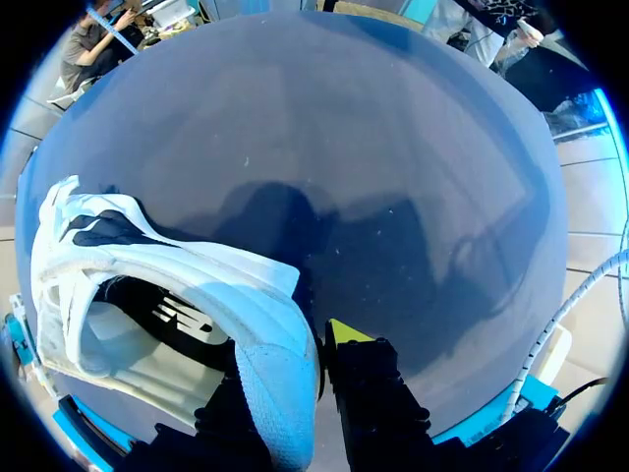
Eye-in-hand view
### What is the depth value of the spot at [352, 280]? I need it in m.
0.154 m

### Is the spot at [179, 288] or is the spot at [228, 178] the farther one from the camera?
the spot at [228, 178]

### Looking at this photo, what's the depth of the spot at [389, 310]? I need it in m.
0.158 m

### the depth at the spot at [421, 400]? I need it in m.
0.169 m

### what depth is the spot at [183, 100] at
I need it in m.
0.134 m

